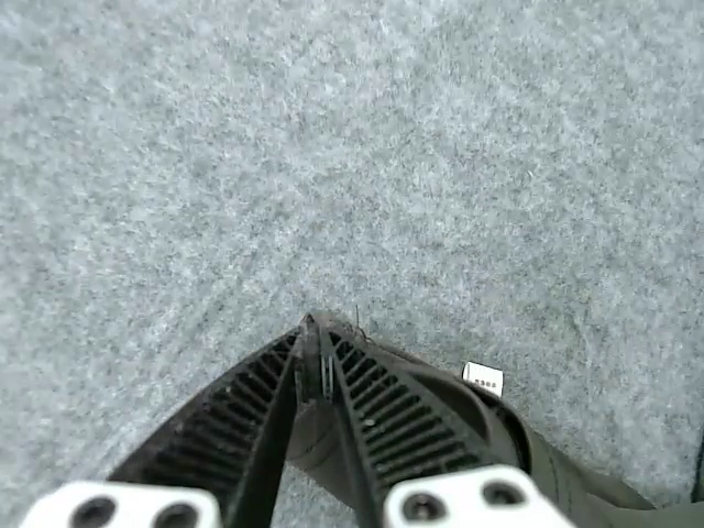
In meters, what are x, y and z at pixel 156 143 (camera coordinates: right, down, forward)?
(-0.062, -0.039, 0.169)

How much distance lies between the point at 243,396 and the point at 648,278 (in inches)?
6.66

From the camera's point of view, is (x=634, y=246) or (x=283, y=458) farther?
(x=634, y=246)

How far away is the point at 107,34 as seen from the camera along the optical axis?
17.0cm

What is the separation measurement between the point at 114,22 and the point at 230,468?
15.6 centimetres

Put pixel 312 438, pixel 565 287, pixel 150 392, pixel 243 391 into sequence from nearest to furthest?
1. pixel 243 391
2. pixel 312 438
3. pixel 150 392
4. pixel 565 287

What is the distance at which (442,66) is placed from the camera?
0.620 feet

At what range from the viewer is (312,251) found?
0.17 m

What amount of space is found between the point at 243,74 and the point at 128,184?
0.180ft

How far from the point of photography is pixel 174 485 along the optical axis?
0.08m

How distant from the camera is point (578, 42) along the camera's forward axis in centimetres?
20.0

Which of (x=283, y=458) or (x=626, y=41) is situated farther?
(x=626, y=41)

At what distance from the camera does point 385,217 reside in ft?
0.59

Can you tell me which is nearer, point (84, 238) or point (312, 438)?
point (312, 438)

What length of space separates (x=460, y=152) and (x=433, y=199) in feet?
0.07

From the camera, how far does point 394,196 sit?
0.594 ft

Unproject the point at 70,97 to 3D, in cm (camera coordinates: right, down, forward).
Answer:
(-8.9, -5.3, 16.6)

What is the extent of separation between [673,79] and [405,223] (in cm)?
13.2

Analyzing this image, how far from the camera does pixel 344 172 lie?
0.18 meters

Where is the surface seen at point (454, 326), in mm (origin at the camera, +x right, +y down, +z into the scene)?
(42, 25, 181)

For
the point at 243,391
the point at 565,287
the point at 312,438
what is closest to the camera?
the point at 243,391

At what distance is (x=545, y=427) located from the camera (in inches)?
7.18

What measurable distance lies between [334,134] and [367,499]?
0.13 meters
